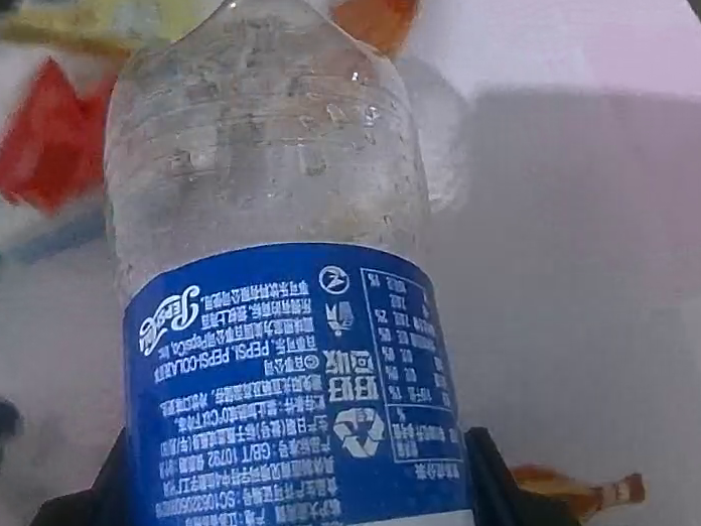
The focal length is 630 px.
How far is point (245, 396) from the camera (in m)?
0.086
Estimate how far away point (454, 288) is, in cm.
16.2
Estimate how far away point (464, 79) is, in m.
0.186
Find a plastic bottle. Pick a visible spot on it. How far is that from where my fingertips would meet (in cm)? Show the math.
Where the fingertips would meet: pixel (314, 461), depth ≈ 12.9 cm
Plastic bottle: pixel (303, 513), depth ≈ 7.9 cm
Ahead = object depth - fingertip depth = 7.9 - 12.9 = -5.0 cm
Right of the fingertips ≈ -0.2 cm
Down from the fingertips ≈ -0.7 cm
Straight-line distance = sqrt(ahead^2 + right^2 + down^2) = sqrt((-5.0)^2 + (-0.2)^2 + (-0.7)^2) = 5.1 cm
